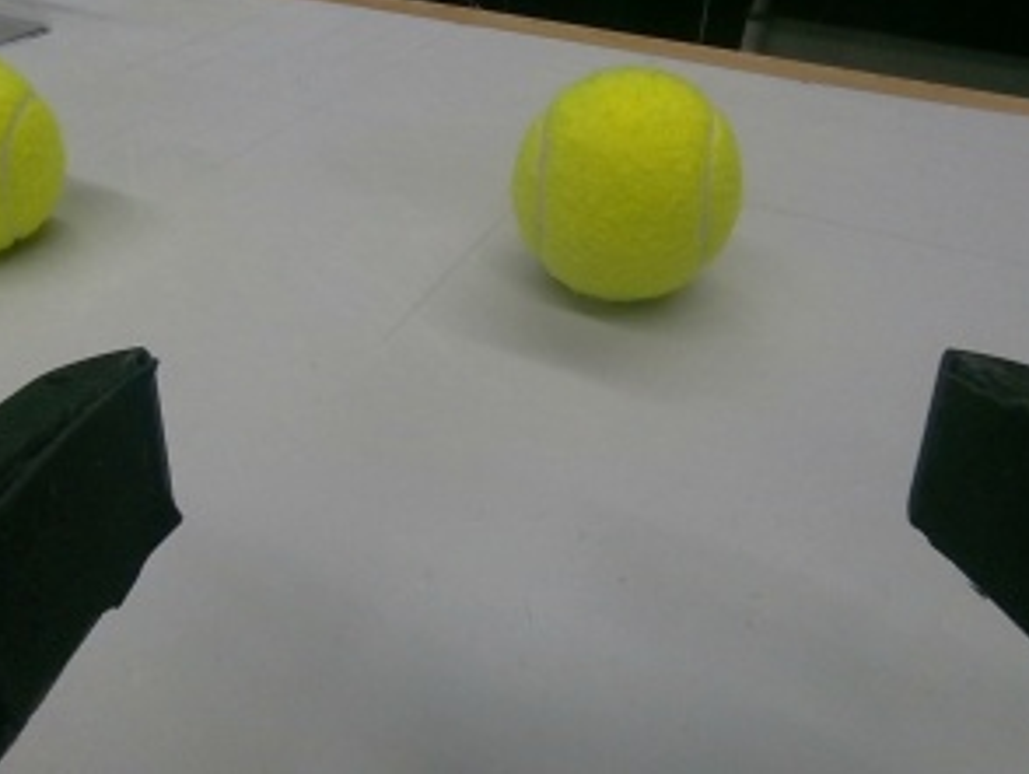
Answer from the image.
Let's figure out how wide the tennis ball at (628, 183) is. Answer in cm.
about 6.1 cm

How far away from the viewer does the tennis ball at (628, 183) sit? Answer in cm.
about 19.2 cm

